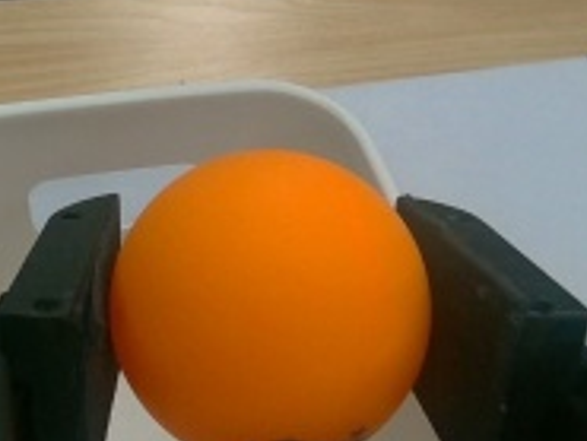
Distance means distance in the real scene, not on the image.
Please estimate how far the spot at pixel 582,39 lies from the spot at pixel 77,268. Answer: 36.4 cm
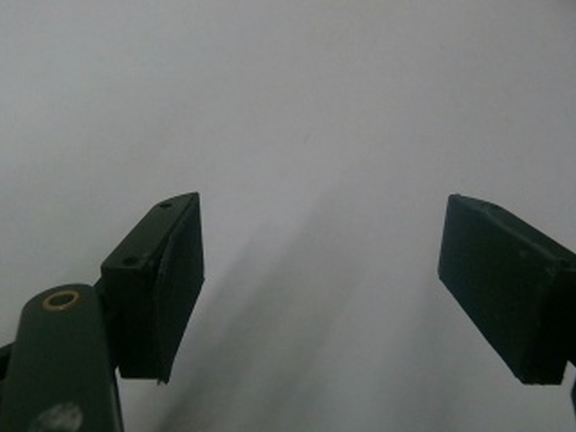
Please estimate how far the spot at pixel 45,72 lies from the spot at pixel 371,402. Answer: 17.3 cm
